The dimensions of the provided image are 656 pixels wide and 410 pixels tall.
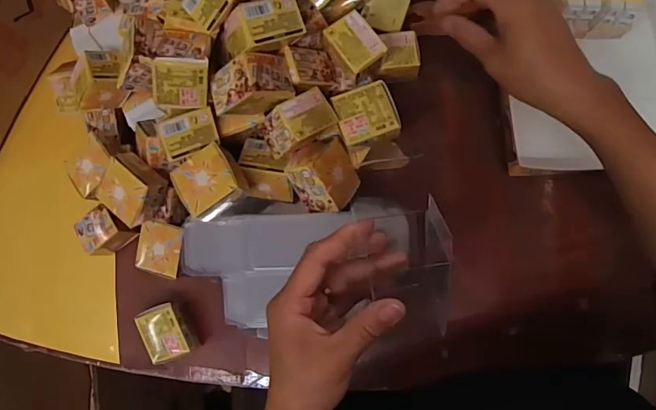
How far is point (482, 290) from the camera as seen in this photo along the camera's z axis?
17.66 inches

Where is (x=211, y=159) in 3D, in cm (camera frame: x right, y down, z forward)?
(-9.6, -3.5, 39.1)

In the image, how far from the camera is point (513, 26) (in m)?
0.299

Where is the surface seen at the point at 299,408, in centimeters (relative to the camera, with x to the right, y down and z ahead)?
(-2.3, 14.0, 31.2)

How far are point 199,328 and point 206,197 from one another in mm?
154

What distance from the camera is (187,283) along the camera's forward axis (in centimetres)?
47.7

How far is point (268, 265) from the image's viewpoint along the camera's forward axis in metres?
0.407

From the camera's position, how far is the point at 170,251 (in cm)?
44.2

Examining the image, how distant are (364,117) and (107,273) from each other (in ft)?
1.056

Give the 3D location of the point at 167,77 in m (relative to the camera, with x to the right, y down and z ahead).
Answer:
(-0.127, -0.093, 0.352)

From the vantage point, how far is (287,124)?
37.8 cm

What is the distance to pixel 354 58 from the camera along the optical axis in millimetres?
375

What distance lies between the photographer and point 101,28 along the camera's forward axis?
0.435m

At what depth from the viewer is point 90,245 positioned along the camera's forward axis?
0.438m
